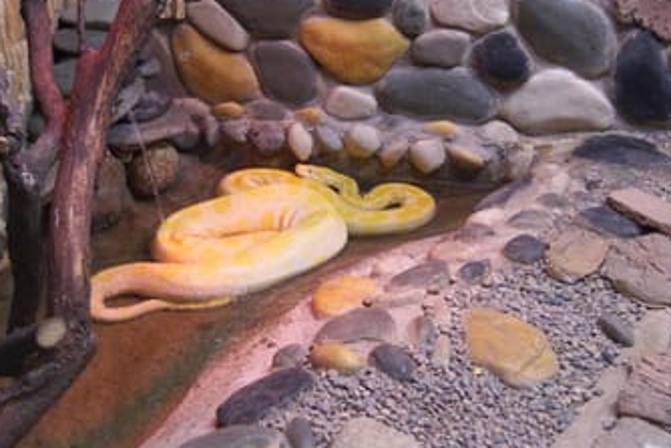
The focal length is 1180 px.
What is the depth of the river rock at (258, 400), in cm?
220.1
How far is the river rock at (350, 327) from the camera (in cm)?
240.4
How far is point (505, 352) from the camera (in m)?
2.248
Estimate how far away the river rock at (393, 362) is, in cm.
224.0
